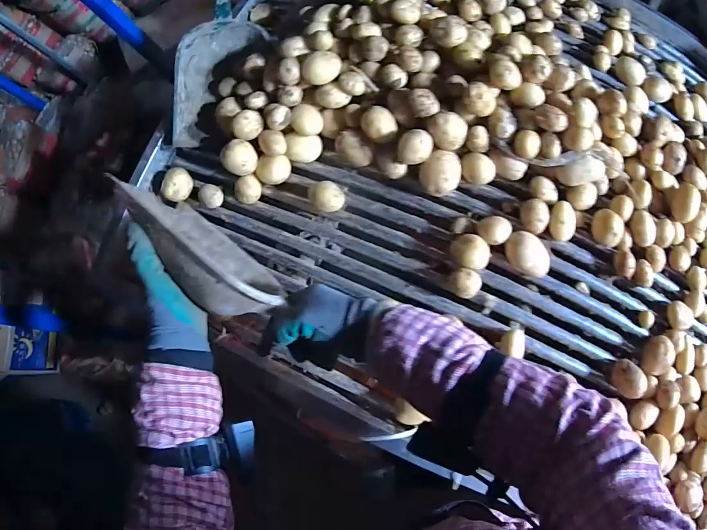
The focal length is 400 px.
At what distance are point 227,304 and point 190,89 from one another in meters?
0.441

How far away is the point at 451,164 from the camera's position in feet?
1.744

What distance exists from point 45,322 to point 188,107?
0.769 metres

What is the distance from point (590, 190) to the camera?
1.630 ft

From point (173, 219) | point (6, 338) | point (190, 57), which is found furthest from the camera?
point (6, 338)

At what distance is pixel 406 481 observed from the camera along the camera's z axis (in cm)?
117.7

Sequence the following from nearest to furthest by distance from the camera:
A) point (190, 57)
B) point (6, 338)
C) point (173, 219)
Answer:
point (173, 219), point (190, 57), point (6, 338)

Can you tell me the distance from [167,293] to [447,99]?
444 mm

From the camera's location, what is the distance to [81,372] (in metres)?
1.142

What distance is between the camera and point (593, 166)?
469 mm

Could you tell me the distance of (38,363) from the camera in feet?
2.756

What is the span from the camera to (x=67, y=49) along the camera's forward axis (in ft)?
5.665

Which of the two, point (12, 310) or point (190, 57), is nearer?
point (190, 57)

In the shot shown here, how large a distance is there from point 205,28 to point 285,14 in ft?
0.593

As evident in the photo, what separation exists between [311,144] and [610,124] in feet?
1.528

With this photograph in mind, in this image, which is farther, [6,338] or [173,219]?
[6,338]

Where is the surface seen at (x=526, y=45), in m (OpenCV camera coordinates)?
(0.294, -0.357, 0.532)

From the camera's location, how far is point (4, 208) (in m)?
1.220

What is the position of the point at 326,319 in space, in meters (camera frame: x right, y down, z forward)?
(-0.026, 0.054, 0.391)

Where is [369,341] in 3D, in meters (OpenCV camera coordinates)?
(0.016, 0.074, 0.382)

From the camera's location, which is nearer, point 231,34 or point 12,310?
point 231,34

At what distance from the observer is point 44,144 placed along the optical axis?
1365 millimetres

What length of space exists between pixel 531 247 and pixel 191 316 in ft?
1.430
